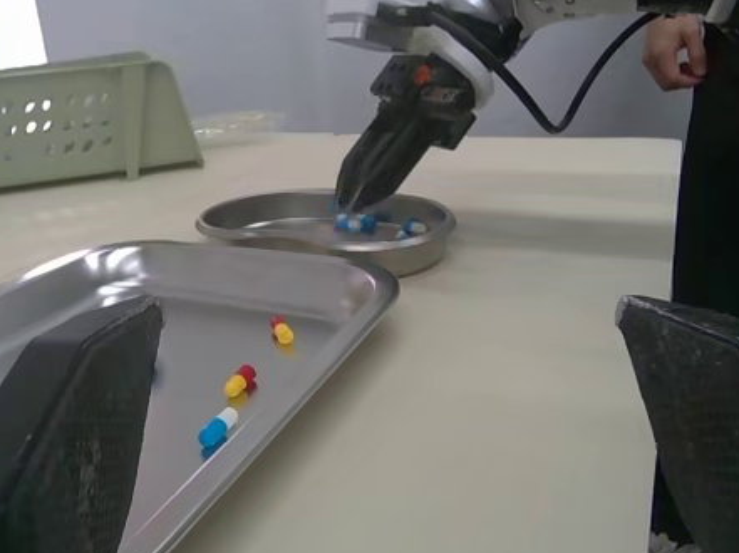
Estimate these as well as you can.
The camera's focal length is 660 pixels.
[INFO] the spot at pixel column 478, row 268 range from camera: 39cm
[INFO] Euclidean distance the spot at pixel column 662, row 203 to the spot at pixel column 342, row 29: 29cm
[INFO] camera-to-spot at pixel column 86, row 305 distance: 38cm
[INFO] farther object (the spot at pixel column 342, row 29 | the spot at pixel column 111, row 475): the spot at pixel column 342, row 29
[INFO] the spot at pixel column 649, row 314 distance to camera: 10cm
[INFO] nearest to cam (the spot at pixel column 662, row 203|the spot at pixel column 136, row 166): the spot at pixel column 662, row 203
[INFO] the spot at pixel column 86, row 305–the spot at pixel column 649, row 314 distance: 35cm
